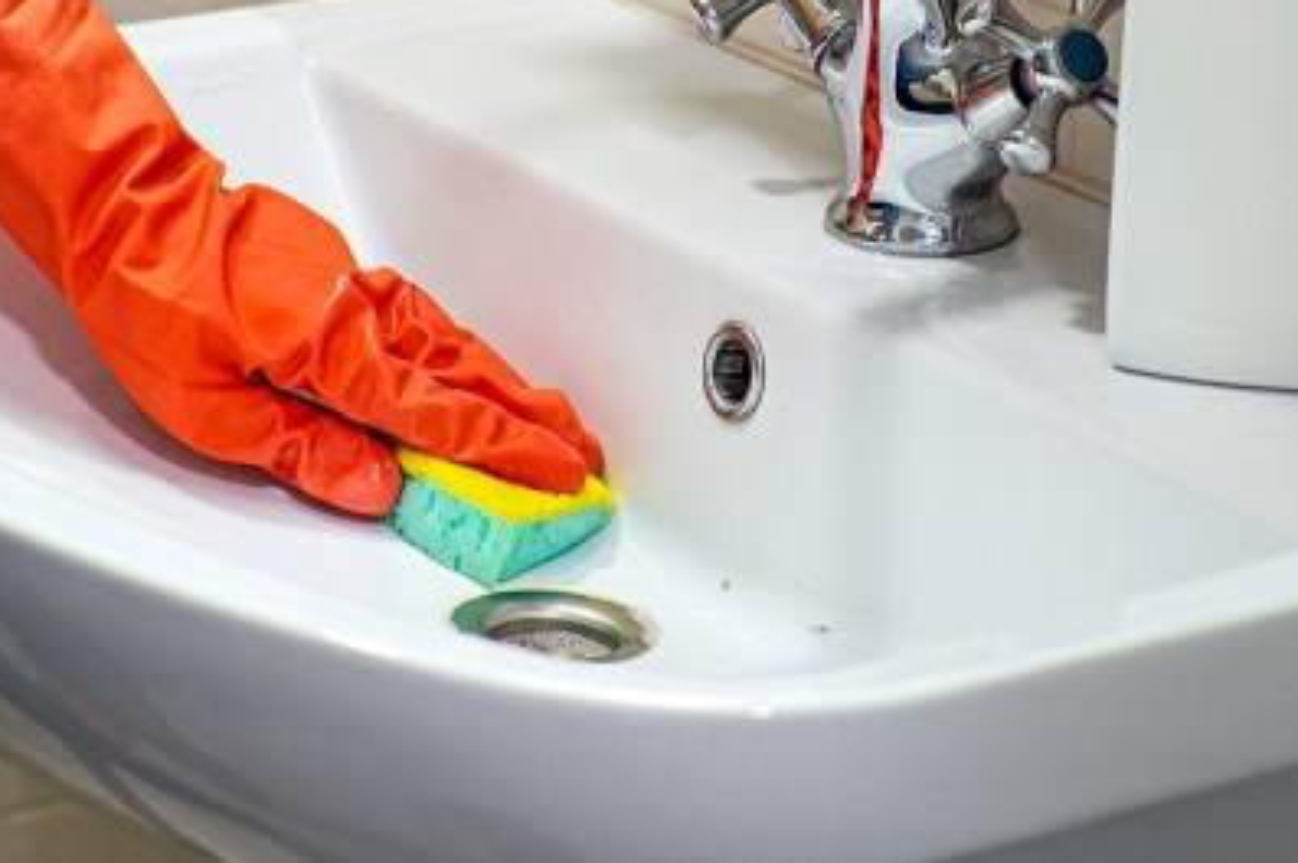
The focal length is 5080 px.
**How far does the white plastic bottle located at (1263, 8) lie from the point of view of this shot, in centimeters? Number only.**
147.3

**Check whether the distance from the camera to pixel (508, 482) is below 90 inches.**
Yes

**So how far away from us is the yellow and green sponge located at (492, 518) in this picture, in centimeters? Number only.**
163.1

